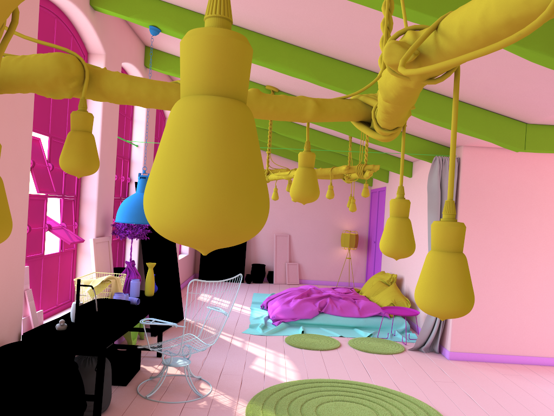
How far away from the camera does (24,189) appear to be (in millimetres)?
3763

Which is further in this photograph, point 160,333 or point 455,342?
point 455,342

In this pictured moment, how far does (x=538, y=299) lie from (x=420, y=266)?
193cm

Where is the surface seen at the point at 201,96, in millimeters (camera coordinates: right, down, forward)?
(-57, -89, 365)

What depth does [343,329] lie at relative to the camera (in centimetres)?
791

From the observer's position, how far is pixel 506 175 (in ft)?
21.5

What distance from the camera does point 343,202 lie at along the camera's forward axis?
12572mm

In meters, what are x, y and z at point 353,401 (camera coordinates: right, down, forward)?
(0.76, 1.87, 4.78)

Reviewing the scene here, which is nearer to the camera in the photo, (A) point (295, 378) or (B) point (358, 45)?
(B) point (358, 45)

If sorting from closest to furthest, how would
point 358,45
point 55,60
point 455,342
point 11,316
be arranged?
point 55,60, point 11,316, point 358,45, point 455,342

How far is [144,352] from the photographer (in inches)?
239

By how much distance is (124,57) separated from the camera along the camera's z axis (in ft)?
19.5

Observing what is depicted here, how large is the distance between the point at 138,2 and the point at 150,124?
2.70 meters

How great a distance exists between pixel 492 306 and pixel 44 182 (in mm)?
5737

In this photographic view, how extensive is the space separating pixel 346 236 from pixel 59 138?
8393 mm

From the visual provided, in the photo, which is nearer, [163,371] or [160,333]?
[163,371]

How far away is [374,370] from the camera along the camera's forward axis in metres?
5.92

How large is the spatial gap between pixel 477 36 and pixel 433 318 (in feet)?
21.6

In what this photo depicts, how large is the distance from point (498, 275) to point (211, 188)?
22.9 feet

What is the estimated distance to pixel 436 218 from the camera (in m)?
6.64

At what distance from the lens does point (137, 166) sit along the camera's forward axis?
23.4ft

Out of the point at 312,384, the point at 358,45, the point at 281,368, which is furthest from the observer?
the point at 281,368

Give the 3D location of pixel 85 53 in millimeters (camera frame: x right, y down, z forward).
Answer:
(-2103, -1749, 5261)
